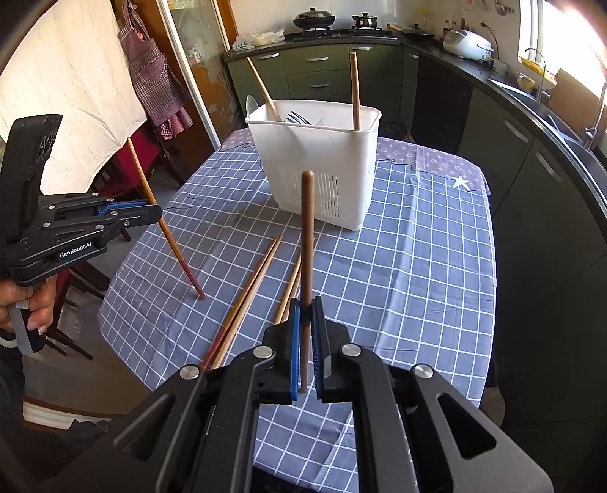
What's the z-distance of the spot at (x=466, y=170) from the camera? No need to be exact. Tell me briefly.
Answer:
350 millimeters or so.
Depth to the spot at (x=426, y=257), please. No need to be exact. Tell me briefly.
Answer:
Looks like 274 millimeters.
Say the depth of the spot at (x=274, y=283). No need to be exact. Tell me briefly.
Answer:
Estimated at 289 millimeters.
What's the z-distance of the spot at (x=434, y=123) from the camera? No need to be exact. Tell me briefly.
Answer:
The spot at (x=434, y=123) sits about 1034 millimeters away.
